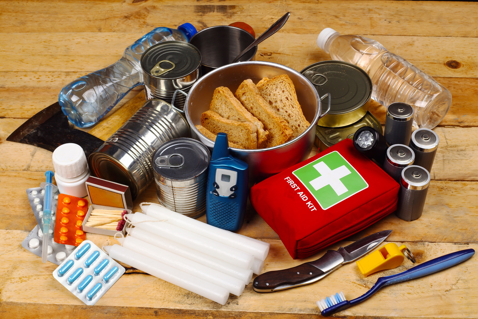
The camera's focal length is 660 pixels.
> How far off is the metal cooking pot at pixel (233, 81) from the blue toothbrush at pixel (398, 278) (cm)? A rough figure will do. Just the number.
32
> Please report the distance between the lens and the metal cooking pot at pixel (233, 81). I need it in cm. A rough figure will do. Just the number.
83
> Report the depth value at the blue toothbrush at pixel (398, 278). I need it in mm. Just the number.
699
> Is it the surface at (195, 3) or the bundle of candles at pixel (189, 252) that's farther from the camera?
surface at (195, 3)
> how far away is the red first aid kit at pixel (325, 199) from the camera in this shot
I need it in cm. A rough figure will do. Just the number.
72
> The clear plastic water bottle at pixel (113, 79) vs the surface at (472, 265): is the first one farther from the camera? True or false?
true
